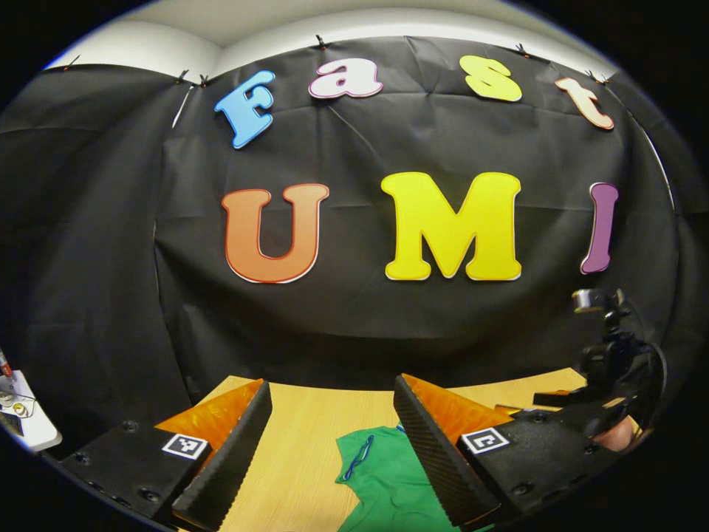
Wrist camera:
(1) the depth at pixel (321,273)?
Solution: It's roughly 545 millimetres from the lens.
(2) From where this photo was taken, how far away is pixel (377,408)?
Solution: The camera is 464 millimetres from pixel (377,408).
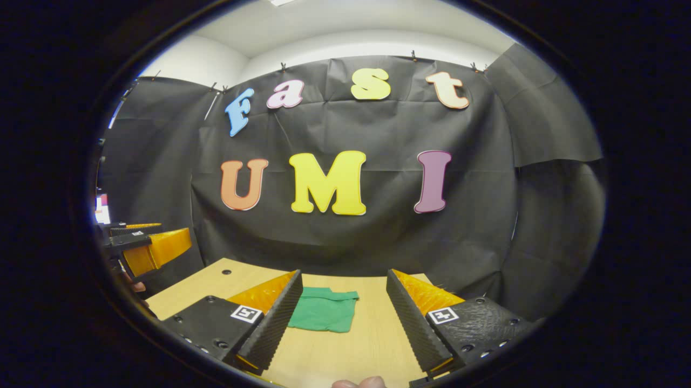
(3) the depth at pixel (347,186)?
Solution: It's roughly 746 millimetres from the lens.
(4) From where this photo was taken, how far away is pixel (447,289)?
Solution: The camera is 630 millimetres from pixel (447,289).
